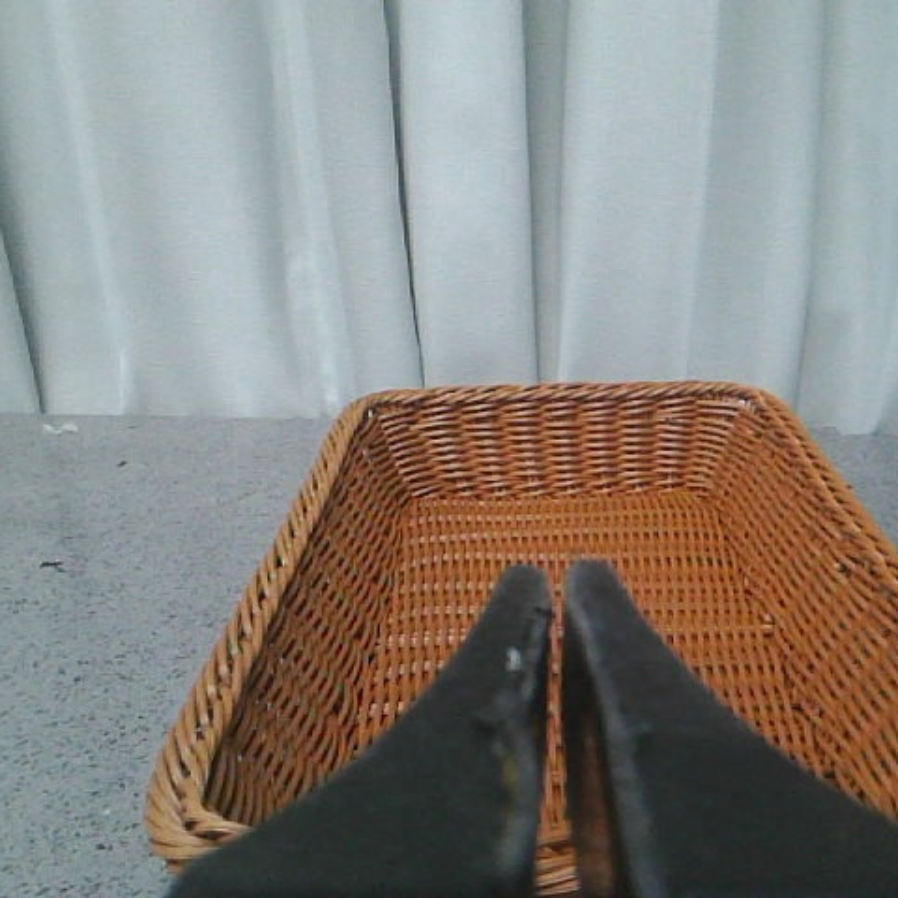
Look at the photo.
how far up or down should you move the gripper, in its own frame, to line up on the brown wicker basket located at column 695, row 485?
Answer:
15.0 centimetres down
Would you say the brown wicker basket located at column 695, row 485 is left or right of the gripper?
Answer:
right
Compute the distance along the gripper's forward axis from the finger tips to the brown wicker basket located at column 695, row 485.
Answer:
about 37.5 centimetres
